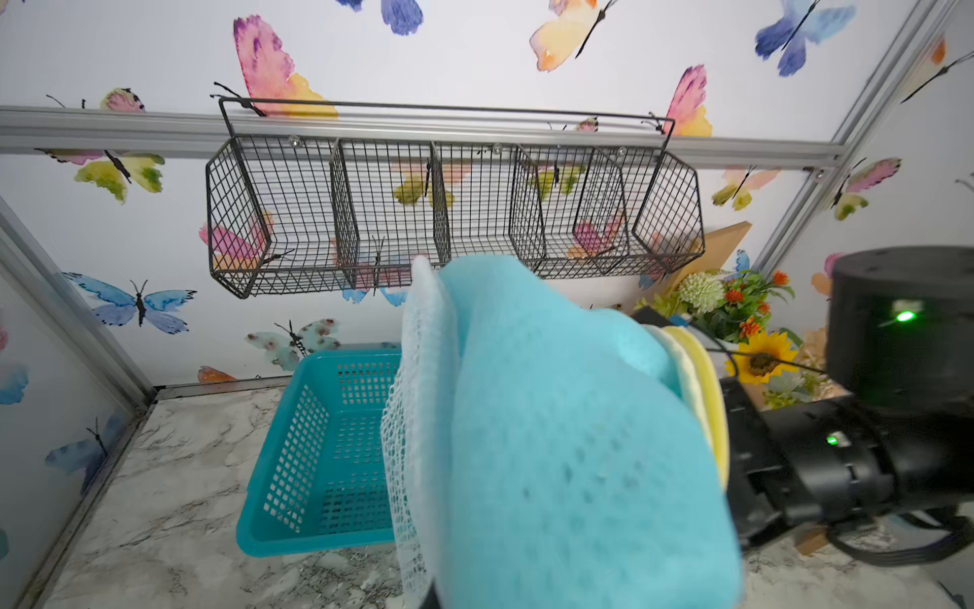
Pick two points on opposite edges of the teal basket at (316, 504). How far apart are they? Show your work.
Physical size ≈ 25.2 cm
Edge pixels: (314, 551), (322, 352)
Apparent size = √((322 - 314)² + (551 - 352)²) = 199 px
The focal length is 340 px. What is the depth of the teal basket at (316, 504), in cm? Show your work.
Depth = focal length × physical size / apparent size = 340 × 25.2 / 199 = 43.1 cm
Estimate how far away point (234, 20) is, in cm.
34.5
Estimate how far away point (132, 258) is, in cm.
45.7
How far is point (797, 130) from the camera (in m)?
0.56
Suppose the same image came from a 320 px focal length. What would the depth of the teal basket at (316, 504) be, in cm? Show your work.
Depth = focal length × physical size / apparent size = 320 × 25.2 / 199 = 40.5 cm
